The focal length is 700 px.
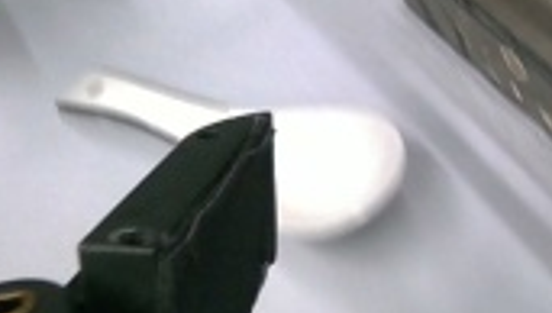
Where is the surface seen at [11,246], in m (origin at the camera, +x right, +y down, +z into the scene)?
(-0.079, 0.027, 0.242)

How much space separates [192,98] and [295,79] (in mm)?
35

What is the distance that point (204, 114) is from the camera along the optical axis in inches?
9.08

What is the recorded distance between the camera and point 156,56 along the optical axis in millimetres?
269

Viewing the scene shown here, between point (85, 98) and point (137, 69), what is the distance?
0.023m

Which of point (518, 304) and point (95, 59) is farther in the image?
point (95, 59)

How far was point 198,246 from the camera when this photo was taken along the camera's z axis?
2.93 inches

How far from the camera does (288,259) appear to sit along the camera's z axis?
21.1cm

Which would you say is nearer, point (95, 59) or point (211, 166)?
point (211, 166)

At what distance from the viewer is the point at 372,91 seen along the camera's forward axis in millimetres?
233

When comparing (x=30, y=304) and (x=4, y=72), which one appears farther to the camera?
(x=4, y=72)

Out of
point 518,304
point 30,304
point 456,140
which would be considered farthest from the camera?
point 456,140

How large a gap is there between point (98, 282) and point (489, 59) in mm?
167

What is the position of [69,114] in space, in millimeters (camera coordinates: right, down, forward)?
(-69, -15, 265)

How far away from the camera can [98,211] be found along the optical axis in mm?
239

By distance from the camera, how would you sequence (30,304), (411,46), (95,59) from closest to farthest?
1. (30,304)
2. (411,46)
3. (95,59)

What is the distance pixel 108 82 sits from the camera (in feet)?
0.828

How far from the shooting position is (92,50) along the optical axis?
0.915ft

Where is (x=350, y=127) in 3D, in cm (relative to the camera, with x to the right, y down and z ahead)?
(2.2, -0.9, 20.8)

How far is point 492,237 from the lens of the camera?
0.195 m

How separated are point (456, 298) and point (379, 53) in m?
0.092

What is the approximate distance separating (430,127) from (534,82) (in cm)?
3.9

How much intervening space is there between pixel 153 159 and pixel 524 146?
0.120 m
